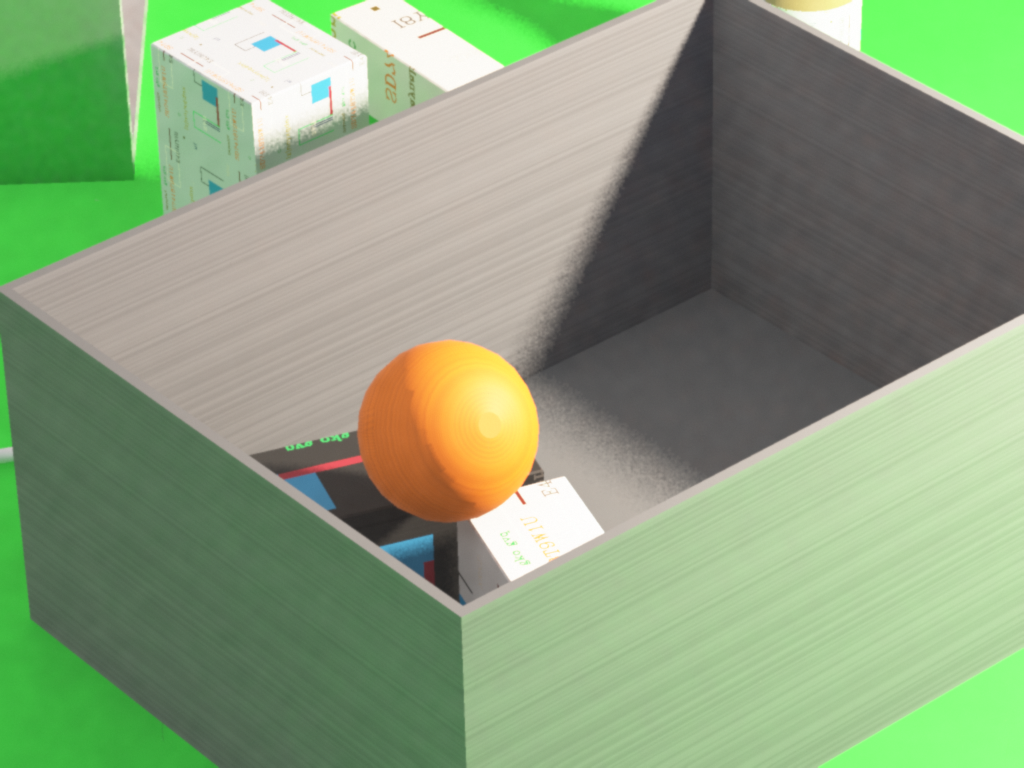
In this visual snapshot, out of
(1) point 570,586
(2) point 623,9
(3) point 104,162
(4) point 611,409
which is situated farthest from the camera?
(2) point 623,9

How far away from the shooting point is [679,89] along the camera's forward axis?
1.948 metres

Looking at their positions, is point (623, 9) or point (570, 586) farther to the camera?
point (623, 9)

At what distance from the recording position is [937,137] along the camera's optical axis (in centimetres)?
184.9

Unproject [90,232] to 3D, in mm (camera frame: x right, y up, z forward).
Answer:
(-209, 75, 2085)

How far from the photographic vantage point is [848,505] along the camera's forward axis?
5.456ft

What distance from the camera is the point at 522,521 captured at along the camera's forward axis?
172.4 centimetres

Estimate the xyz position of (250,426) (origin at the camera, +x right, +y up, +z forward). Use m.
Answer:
(-0.115, -0.019, 1.854)

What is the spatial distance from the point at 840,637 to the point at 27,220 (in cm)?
57.6

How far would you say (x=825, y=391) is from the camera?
1950mm

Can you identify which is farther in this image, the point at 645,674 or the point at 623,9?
the point at 623,9

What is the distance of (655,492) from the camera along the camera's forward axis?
1.885 m

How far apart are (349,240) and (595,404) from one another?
0.541 feet

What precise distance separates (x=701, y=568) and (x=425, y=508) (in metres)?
0.135

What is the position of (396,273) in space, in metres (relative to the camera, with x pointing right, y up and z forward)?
(-0.052, 0.049, 1.875)

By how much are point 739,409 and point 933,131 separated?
17.2 cm

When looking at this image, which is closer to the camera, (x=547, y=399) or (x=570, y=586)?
(x=570, y=586)

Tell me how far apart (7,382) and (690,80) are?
381 mm

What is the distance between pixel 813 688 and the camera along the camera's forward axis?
170.0cm

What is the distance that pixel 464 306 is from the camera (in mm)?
1914

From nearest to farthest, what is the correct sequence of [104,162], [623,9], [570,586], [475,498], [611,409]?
[570,586] → [475,498] → [611,409] → [104,162] → [623,9]

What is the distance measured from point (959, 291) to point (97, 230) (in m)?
0.457

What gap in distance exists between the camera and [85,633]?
1.785 meters
